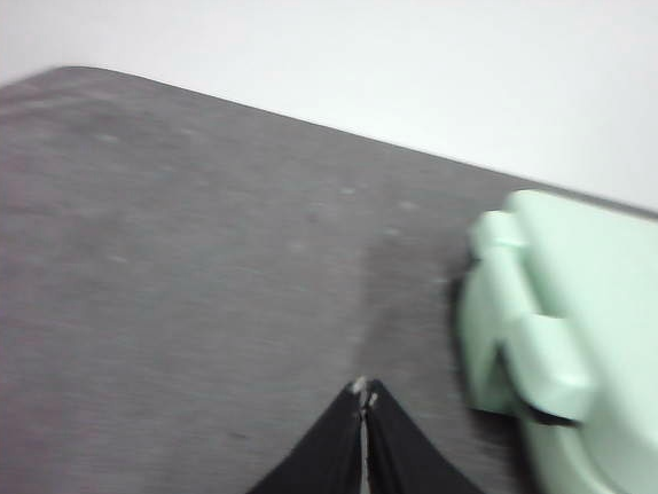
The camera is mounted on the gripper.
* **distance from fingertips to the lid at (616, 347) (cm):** 16
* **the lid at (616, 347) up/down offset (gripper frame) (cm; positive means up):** -4
